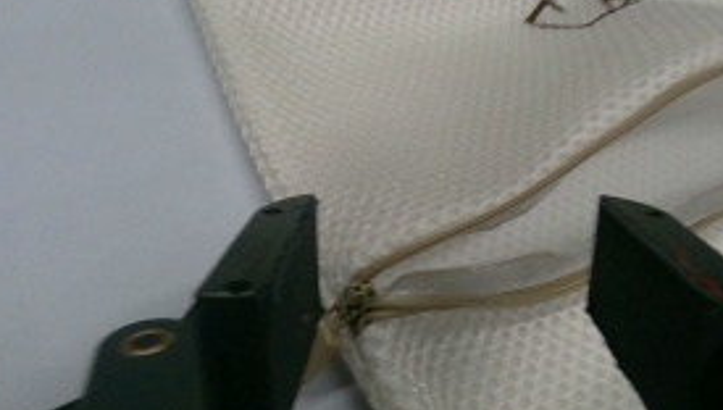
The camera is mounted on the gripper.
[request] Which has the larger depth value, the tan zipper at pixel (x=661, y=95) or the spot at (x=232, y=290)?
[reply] tan zipper at pixel (x=661, y=95)
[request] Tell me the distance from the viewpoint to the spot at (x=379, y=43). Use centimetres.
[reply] 18.9
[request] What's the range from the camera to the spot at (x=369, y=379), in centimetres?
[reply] 11.2
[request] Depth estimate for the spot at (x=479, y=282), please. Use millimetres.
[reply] 134
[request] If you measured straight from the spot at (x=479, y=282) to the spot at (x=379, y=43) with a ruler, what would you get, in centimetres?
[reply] 9.3
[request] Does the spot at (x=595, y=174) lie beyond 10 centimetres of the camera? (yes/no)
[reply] yes
